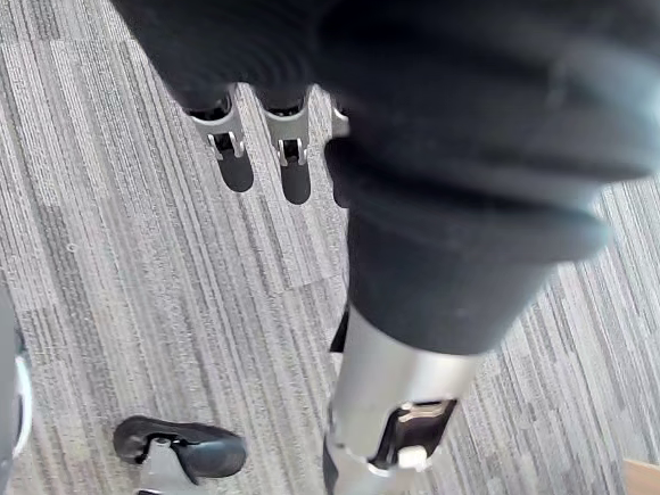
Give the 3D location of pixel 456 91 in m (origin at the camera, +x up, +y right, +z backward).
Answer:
(0.016, 0.013, -0.036)

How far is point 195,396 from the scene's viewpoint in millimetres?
522

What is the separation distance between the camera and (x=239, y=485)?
0.522 m

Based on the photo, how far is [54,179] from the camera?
0.514 meters

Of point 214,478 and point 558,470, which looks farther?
point 558,470

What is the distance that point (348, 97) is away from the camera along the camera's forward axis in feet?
0.162

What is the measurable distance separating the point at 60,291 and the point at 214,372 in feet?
0.796

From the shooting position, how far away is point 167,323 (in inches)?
20.77

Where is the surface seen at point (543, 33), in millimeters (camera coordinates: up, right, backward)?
(20, 20, -32)

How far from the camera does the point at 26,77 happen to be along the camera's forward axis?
0.527m

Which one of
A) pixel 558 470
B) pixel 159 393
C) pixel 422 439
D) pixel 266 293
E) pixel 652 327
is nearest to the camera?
pixel 422 439

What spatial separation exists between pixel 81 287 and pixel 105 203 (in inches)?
5.12

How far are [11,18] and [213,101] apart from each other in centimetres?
69.8

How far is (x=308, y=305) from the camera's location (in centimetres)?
61.9

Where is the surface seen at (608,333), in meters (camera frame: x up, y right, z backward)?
(-0.247, 0.794, -0.967)

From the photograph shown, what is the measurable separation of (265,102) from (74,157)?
1.831ft

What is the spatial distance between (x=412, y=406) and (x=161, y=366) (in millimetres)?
540

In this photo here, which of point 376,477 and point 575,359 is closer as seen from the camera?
point 376,477

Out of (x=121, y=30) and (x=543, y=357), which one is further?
(x=543, y=357)

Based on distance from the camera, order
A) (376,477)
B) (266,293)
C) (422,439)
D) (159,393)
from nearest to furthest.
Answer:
(422,439), (376,477), (159,393), (266,293)

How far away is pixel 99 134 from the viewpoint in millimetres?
549

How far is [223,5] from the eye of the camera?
50mm

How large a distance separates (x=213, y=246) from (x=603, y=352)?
1.066m
